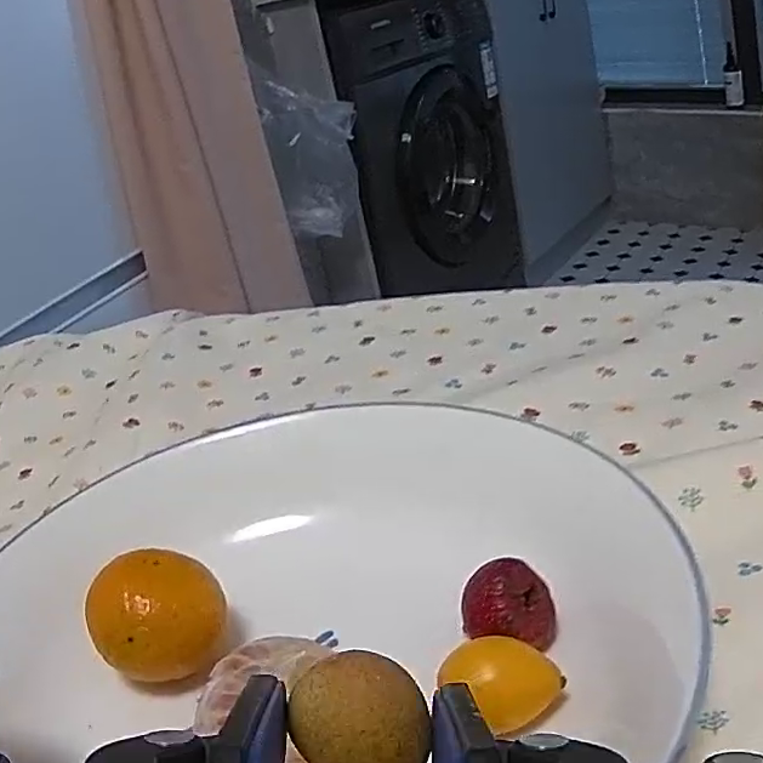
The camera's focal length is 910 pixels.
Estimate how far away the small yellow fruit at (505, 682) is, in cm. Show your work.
Physical span ≈ 2.5 cm
Opposite edges: (461, 644), (542, 714)
Apparent span = √((542 − 461)² + (714 − 644)²) = 107 px
Depth = focal length × physical span / apparent span = 910 × 2.5 / 107 = 21.3 cm
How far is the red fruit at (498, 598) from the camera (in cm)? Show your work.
Physical span ≈ 2.4 cm
Opposite edges: (462, 592), (554, 608)
Apparent span = √((554 − 462)² + (608 − 592)²) = 93 px
Depth = focal length × physical span / apparent span = 910 × 2.4 / 93 = 23.5 cm
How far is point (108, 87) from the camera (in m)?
1.11
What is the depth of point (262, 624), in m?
0.27
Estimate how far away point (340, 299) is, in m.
1.62
